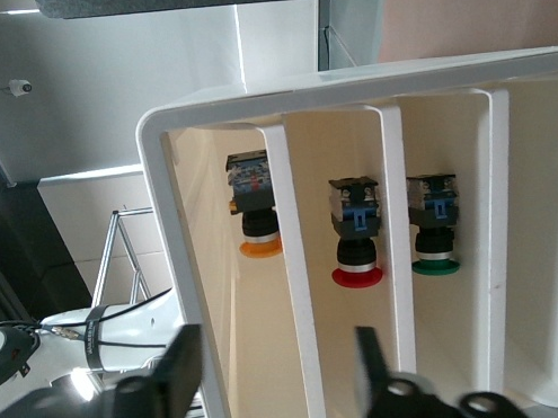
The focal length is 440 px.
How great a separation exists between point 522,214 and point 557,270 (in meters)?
0.05

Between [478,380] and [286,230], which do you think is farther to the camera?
[478,380]

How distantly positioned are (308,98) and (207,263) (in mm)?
133

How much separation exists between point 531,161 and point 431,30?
270 millimetres

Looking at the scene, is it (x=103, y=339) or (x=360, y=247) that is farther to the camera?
(x=103, y=339)

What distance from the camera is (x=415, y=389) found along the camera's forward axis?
0.11 meters

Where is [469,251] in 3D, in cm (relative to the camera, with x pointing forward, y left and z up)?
(31.8, -14.2, -3.2)

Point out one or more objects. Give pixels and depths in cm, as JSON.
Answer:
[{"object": "tiny orange-capped button", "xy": [256, 210], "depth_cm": 32.2}]

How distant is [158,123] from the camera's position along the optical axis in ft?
0.73

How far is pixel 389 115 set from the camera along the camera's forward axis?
0.24 meters

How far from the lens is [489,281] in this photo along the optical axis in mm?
289

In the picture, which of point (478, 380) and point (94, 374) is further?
point (94, 374)

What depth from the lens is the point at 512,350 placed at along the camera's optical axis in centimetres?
37.8

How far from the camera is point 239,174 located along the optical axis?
31.4 centimetres

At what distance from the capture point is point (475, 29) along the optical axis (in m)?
0.42

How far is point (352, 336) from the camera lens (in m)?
0.37

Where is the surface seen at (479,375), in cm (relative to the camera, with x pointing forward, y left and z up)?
(32.6, -15.3, -12.7)

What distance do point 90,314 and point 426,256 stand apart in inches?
23.61
